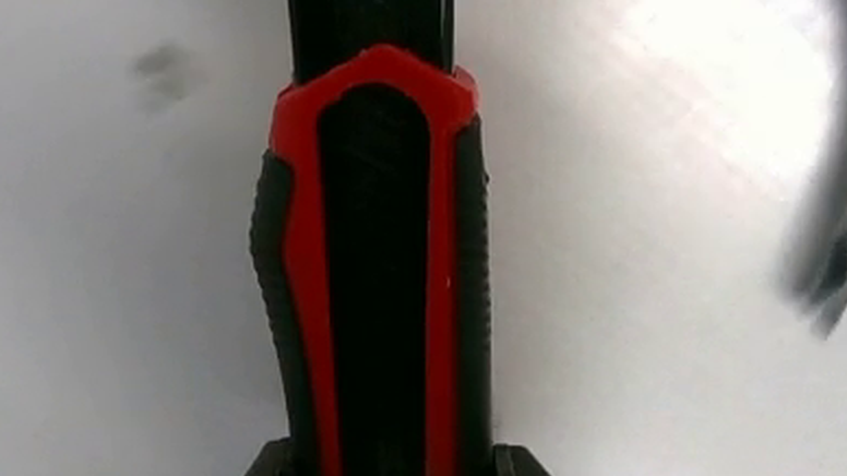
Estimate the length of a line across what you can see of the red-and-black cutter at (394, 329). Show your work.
Real size: about 3.0 cm
Endpoints: (274, 333), (488, 326)
Size in the image = sqrt((488 - 274)^2 + (333 - 326)^2) = 214 px
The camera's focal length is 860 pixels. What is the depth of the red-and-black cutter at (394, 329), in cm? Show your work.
Depth = focal length * real size / size in the image = 860 * 3.0 / 214 = 12.1 cm
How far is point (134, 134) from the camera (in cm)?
14.0
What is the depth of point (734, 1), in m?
0.12
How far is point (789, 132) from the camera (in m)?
0.13
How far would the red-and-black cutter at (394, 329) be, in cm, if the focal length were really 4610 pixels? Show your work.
Depth = focal length * real size / size in the image = 4610 * 3.0 / 214 = 64.6 cm
